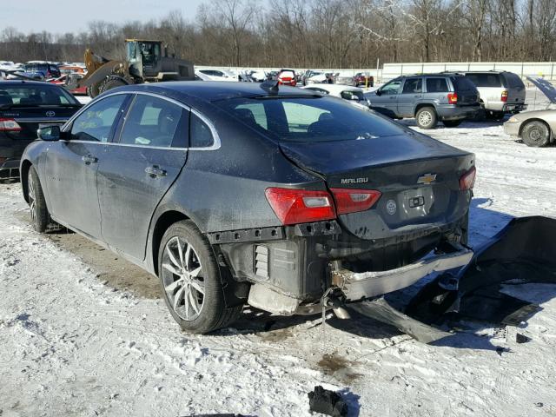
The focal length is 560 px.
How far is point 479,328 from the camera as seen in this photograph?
3996 millimetres

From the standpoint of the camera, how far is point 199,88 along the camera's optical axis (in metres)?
4.36

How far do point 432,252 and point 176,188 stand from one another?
1.78m

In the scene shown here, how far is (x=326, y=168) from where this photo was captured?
328 centimetres

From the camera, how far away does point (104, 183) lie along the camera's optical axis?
15.2 feet

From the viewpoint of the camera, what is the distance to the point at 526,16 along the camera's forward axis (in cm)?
6138

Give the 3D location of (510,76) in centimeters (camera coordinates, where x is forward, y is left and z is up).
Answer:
(1967, -810, 462)

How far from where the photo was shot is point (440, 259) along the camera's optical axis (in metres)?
3.62

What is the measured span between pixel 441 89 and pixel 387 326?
15.4 metres

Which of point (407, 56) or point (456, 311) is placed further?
point (407, 56)

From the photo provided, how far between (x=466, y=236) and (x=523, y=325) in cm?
76

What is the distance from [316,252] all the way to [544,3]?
67.1 metres

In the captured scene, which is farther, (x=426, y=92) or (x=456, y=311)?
(x=426, y=92)

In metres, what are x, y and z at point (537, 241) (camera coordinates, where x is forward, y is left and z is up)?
(4.97, -2.29, -0.29)

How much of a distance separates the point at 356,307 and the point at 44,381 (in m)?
1.93

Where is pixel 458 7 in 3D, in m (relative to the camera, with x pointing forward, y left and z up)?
(63.41, -20.26, 22.60)

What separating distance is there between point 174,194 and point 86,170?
4.80 ft

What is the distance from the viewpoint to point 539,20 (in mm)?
60250

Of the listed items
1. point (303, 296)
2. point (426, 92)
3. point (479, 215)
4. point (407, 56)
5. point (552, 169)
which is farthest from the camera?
point (407, 56)

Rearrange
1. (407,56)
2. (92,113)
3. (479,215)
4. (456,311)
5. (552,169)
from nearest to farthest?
(456,311)
(92,113)
(479,215)
(552,169)
(407,56)

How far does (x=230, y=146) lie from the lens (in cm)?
363

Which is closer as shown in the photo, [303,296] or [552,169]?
[303,296]

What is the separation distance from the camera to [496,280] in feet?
15.6
